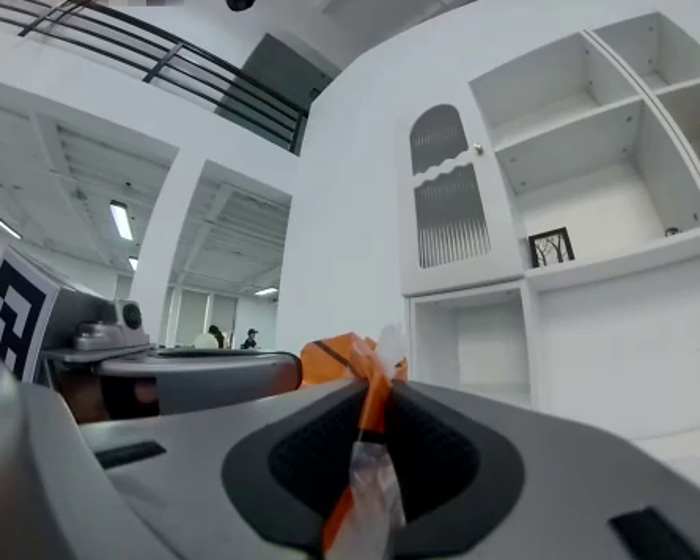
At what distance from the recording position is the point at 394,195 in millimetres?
1024

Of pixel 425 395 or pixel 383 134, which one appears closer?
pixel 425 395

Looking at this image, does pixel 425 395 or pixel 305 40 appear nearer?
pixel 425 395

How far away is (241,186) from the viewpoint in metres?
1.886

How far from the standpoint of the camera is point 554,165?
1.464 ft

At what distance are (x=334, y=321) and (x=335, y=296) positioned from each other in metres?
0.127

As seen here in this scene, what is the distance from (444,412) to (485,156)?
0.585 meters

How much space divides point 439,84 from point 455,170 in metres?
0.855

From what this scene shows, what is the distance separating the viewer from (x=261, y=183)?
6.033ft

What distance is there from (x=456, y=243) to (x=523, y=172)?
305 millimetres

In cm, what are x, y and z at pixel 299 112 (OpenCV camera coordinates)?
(-64.8, -193.8, 239.8)

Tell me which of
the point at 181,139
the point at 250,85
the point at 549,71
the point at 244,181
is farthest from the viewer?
the point at 250,85

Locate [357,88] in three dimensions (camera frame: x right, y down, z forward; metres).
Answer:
(0.019, -1.602, 1.638)

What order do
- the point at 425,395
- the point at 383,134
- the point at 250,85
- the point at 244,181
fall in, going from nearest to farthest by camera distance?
the point at 425,395 < the point at 383,134 < the point at 244,181 < the point at 250,85

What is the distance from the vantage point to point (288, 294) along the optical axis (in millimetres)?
1642

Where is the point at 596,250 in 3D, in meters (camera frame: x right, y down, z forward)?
(0.628, -0.060, 0.413)

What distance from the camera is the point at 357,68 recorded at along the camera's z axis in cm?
179.8

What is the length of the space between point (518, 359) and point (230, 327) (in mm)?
6718

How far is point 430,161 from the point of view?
0.585 m

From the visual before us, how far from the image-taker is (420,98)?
101.1 centimetres

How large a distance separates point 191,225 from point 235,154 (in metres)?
1.523

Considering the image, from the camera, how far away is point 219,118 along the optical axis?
161.5 cm

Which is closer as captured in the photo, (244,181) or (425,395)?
(425,395)
